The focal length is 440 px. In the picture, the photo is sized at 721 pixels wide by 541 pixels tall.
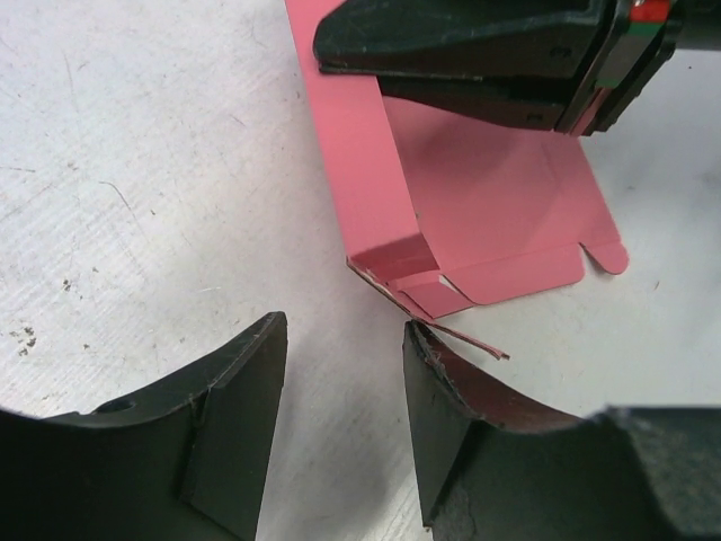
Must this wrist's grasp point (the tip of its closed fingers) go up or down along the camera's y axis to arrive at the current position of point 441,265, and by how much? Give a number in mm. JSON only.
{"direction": "up", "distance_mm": 22}

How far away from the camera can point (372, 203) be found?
131 mm

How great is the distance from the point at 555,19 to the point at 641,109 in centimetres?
20.4

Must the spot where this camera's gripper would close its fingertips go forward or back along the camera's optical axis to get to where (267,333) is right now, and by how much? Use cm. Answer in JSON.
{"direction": "back", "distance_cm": 2.6}

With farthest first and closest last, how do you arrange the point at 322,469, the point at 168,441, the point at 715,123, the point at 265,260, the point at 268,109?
the point at 715,123 > the point at 268,109 > the point at 265,260 > the point at 322,469 > the point at 168,441

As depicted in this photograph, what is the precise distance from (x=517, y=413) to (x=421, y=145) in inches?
7.30

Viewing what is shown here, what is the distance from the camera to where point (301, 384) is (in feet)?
0.609

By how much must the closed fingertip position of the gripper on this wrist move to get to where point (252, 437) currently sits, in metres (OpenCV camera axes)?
(-0.021, 0.023, -0.042)

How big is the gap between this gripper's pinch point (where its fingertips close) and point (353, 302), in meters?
0.052

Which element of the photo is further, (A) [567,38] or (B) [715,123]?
(B) [715,123]

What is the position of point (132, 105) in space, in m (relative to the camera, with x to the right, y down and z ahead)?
(-0.112, -0.085, 0.218)

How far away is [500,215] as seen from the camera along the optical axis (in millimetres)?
227

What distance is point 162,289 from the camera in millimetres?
190

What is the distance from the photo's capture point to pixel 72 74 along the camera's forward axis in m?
0.219

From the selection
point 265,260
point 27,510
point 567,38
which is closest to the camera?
point 27,510

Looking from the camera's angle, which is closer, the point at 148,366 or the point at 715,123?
the point at 148,366

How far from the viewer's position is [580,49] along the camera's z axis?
119 millimetres

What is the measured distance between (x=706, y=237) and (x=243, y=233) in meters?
0.252

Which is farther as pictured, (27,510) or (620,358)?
(620,358)

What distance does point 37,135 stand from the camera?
8.08 inches

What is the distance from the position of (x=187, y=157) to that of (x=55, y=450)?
7.57 inches

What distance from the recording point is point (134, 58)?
0.748ft

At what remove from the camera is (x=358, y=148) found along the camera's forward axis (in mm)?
135

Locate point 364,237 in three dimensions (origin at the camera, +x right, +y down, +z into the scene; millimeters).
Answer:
(2, -11, 130)

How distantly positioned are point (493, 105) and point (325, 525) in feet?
0.547

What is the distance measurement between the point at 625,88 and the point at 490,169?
0.101 m

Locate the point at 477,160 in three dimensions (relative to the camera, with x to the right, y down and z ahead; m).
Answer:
(0.063, -0.061, 0.236)
